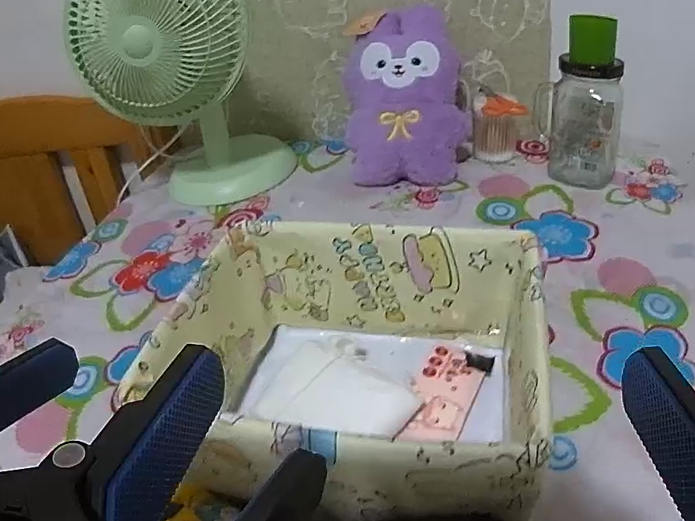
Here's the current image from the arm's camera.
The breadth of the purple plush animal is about 12.1 centimeters.
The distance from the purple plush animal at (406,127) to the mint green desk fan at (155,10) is 29.2 centimeters.
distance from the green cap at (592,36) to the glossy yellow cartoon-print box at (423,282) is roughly 32.1 centimeters
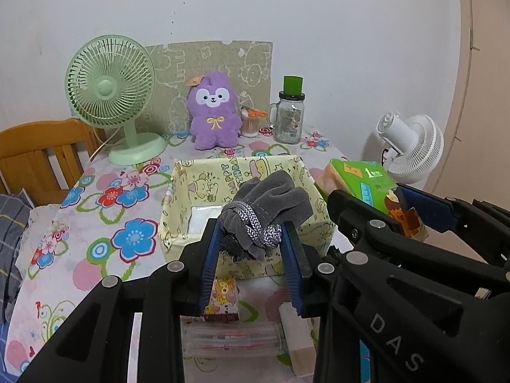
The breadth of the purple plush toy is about 12.6 centimeters.
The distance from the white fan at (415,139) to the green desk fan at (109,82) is 94.4 centimeters.
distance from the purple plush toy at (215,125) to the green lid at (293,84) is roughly 23.1 centimeters
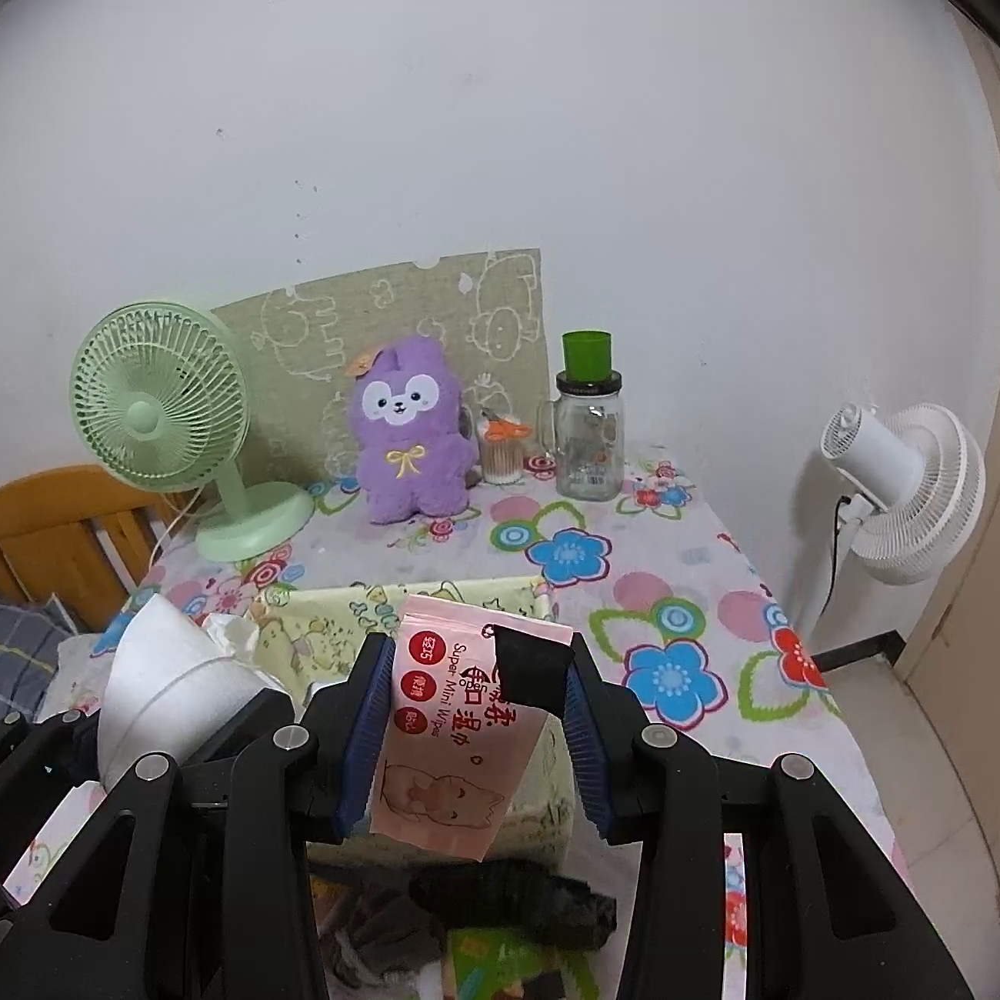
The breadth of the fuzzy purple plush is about 12.5 centimeters.
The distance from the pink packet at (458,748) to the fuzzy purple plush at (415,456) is 43.7 centimeters.
